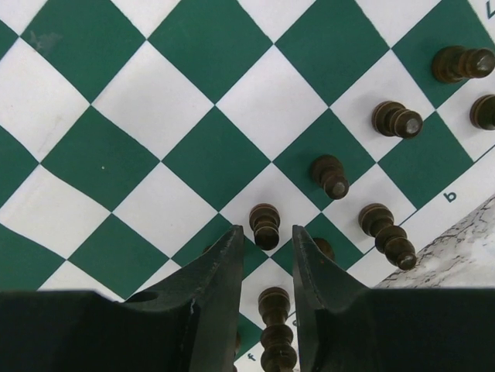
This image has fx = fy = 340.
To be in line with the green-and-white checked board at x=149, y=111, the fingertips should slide five centimetres to the left.
